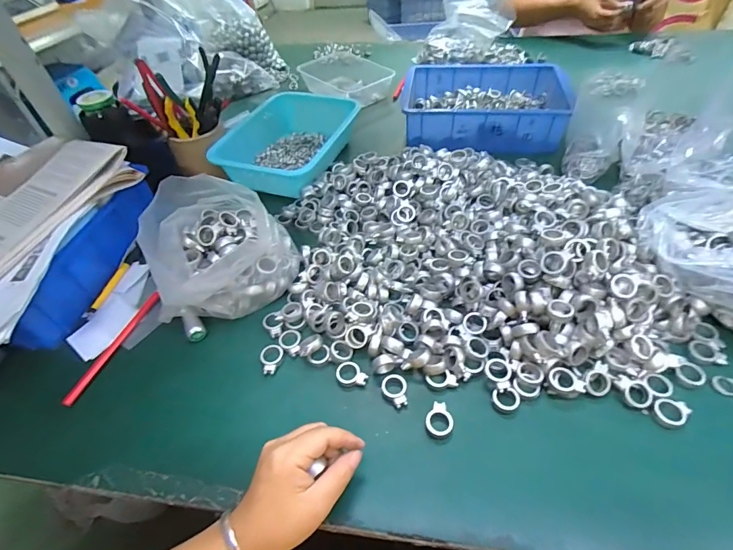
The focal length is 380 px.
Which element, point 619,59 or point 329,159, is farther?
point 619,59

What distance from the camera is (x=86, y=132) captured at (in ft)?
1.90

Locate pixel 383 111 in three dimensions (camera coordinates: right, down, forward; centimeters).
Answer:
(3.8, -37.8, 86.8)

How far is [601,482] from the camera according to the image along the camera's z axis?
12.98 inches

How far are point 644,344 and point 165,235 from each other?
56.0 centimetres

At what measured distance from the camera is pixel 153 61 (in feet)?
2.19

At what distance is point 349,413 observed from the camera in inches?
15.29

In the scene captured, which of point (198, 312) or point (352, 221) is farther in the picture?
point (352, 221)

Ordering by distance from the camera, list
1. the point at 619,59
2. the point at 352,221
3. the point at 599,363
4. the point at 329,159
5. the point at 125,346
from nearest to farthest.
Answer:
the point at 599,363
the point at 125,346
the point at 352,221
the point at 329,159
the point at 619,59

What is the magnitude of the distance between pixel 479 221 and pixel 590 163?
0.801 feet

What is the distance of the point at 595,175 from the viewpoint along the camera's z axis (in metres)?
0.60

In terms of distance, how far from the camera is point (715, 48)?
2.950 ft

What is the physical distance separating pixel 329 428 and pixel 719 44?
1.27 m

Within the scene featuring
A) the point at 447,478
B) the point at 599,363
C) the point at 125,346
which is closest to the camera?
the point at 447,478

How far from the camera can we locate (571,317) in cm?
39.1

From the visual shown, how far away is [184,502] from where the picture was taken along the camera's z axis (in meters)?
0.34

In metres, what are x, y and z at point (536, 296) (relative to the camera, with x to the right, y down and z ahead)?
(0.185, 0.023, 0.407)

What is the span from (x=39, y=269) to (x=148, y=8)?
21.44 inches

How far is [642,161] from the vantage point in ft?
1.93

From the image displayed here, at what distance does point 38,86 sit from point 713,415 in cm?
86.3

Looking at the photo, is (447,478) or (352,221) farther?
(352,221)

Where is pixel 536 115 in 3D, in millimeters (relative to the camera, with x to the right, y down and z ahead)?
(286, -268, 633)

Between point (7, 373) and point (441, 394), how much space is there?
20.28 inches
